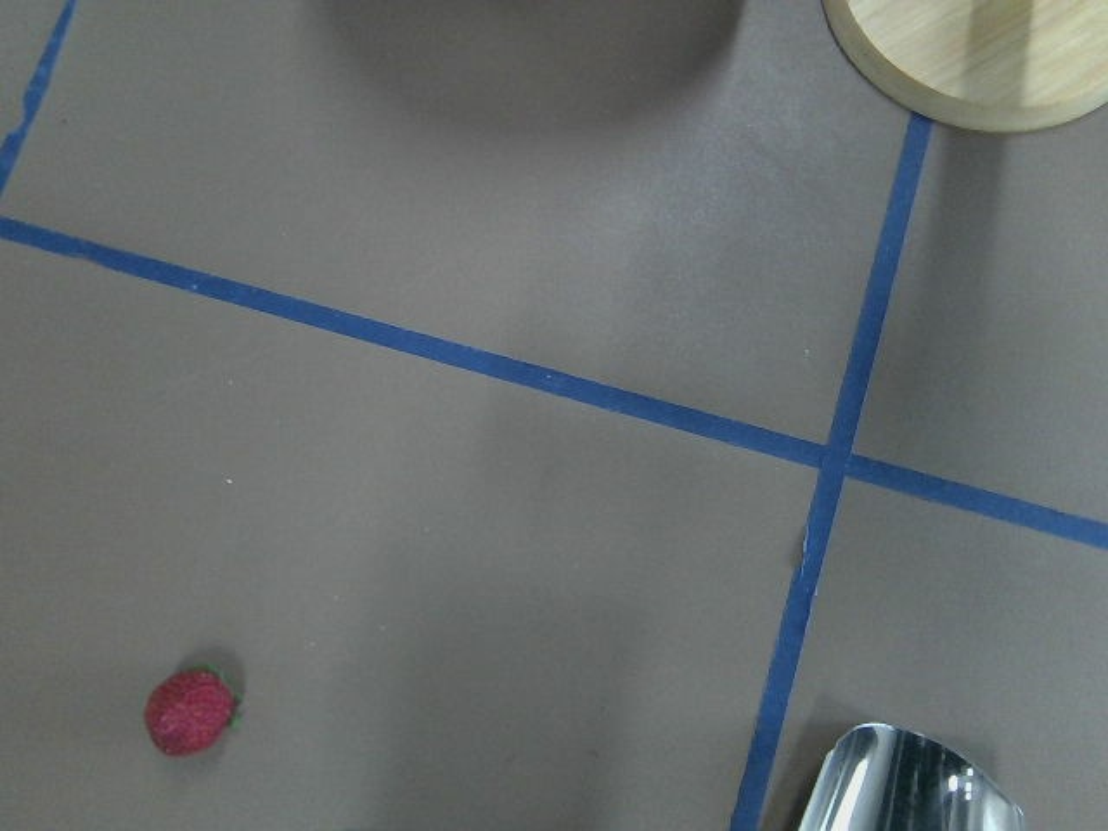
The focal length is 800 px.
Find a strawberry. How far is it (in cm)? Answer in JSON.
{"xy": [187, 710], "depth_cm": 30.3}
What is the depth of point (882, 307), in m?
0.337
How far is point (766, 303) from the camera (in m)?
0.340
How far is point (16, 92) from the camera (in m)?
0.379
